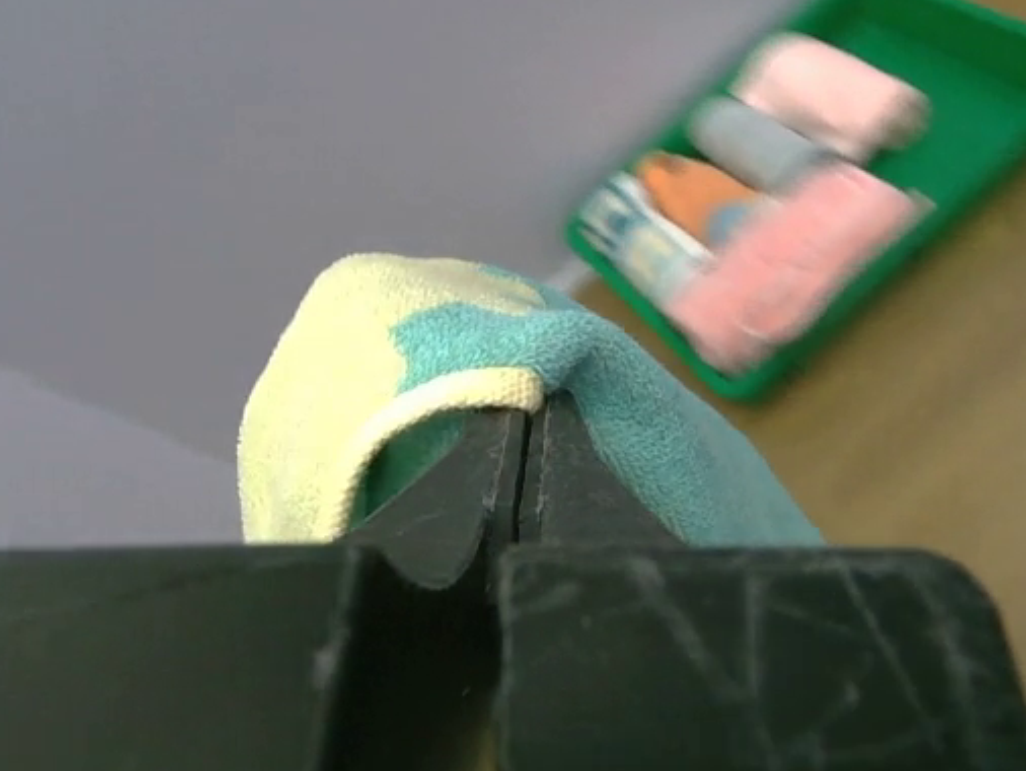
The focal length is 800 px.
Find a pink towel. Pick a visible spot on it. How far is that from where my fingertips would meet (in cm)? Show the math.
Where the fingertips would meet: pixel (534, 398), depth ≈ 14.9 cm
Pink towel: pixel (824, 92), depth ≈ 66.5 cm
Ahead = object depth − fingertip depth = 66.5 − 14.9 = 51.6 cm
Right of the fingertips ≈ 22.3 cm
Down from the fingertips ≈ -20.1 cm
Distance = √(ahead² + right² + down²) = √(51.6² + 22.3² + (-20.1)²) = 59.7 cm
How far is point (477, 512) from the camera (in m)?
0.09
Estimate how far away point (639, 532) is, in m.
0.08
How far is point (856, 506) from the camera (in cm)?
54.9
